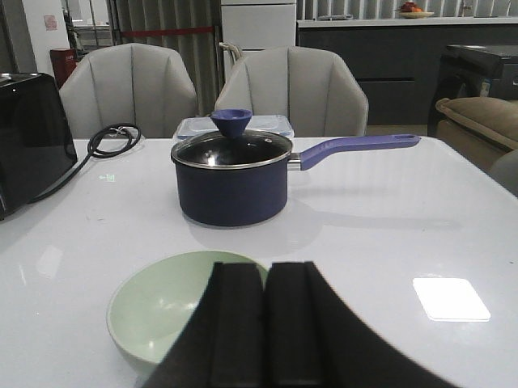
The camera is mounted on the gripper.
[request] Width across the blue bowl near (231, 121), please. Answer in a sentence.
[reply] The blue bowl near (231, 121) measures 1.8 inches across.
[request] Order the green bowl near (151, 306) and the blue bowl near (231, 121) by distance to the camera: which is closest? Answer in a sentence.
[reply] Of the blue bowl near (231, 121) and the green bowl near (151, 306), the one nearer the lens is the green bowl.
